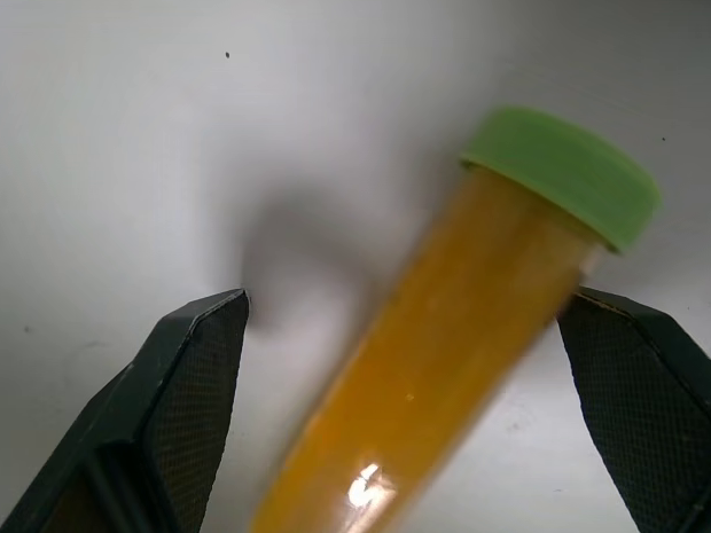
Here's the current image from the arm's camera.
Distance of the point at 130,279 from the lens?
A: 10.6 cm B: 33.0 cm C: 18.7 cm
Answer:
A
How much distance separates the camera from the green cap located at 561,173?
A: 7.3 cm B: 12.4 cm C: 4.3 cm D: 21.1 cm
Answer:
A
From where this photo was taken, how far away is the point at 520,291?
A: 3.5 cm B: 7.6 cm C: 1.6 cm
Answer:
B
Say the depth of the point at 168,263.
A: 10.5 cm B: 6.3 cm
Answer:
A
Is the point at 681,374 or is the point at 312,394 the farther one from the camera?
A: the point at 312,394 B: the point at 681,374
Answer:
A
